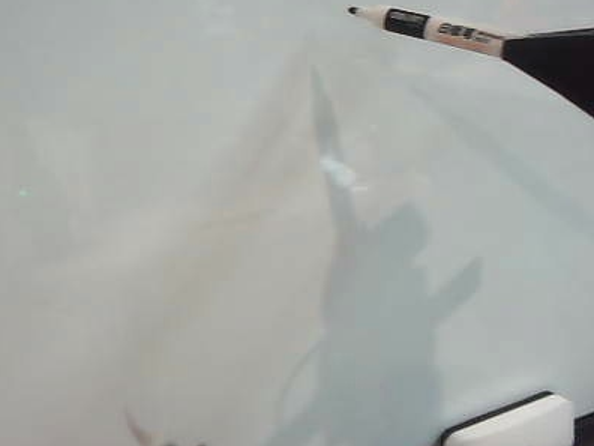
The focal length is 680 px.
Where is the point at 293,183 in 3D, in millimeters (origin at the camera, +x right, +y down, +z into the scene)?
(-3, -29, 508)

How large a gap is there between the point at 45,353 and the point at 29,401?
0.128 ft

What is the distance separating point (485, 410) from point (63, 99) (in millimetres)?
466

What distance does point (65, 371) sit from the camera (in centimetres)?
48.8

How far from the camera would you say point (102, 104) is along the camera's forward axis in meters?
0.44

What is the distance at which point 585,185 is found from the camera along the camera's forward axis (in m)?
0.61

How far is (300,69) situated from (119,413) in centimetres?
29.1

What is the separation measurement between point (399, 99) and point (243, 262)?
0.17 metres

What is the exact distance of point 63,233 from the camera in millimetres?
456

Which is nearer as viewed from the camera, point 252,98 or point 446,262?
point 252,98

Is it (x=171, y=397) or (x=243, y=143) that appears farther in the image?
(x=171, y=397)

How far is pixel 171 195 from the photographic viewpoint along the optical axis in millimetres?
476

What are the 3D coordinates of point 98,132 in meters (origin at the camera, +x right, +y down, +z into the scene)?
(-0.132, -0.060, 0.443)

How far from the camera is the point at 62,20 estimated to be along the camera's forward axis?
41.3 cm

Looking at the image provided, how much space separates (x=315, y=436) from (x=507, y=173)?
0.896ft

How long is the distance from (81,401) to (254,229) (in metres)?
0.18

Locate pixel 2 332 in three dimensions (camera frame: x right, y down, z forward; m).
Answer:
(-0.204, 0.076, 0.462)

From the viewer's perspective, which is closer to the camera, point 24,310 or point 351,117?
point 24,310

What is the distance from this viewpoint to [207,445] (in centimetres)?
55.3

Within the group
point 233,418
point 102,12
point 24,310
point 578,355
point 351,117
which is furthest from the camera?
point 578,355

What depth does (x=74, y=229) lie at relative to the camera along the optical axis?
45.8 cm

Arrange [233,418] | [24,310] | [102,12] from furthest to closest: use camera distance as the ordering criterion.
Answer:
[233,418]
[24,310]
[102,12]

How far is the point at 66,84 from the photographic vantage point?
427 mm
